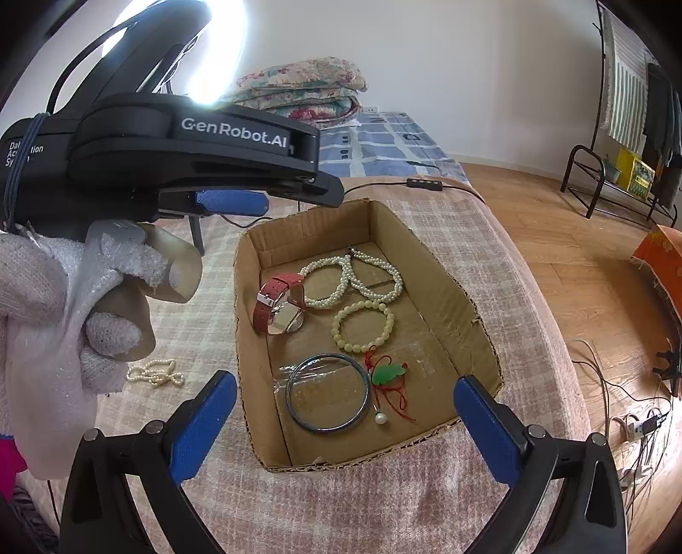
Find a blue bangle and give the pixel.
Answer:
[327,428]

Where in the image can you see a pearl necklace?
[394,289]

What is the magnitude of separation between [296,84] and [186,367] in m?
1.013

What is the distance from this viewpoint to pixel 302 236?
31.5 cm

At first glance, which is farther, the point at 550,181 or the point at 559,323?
the point at 550,181

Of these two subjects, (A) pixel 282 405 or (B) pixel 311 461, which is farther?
(A) pixel 282 405

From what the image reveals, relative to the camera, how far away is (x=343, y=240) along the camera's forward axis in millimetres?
332

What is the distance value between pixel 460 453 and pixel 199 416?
19.2cm

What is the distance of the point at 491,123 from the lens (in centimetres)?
116.1

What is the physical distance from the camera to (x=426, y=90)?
108.8cm

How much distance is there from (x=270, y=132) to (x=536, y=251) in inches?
42.21

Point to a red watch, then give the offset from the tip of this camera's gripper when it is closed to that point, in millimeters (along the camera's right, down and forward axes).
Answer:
[267,306], offset (-66, -28, 87)

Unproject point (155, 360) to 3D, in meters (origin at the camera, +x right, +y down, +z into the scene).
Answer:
(-0.220, 0.075, 0.244)

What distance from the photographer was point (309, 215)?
0.303 m

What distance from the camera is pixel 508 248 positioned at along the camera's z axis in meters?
0.342

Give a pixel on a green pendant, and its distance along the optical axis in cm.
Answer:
[386,374], 20.8 cm

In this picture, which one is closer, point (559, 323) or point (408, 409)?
point (408, 409)

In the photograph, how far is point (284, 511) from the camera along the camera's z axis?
14.8cm

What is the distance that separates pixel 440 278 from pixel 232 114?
0.202 metres

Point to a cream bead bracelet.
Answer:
(339,335)

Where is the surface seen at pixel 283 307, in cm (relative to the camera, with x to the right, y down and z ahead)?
(-5.7, 1.1, 24.6)

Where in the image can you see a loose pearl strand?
(156, 375)

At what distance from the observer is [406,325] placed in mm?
250
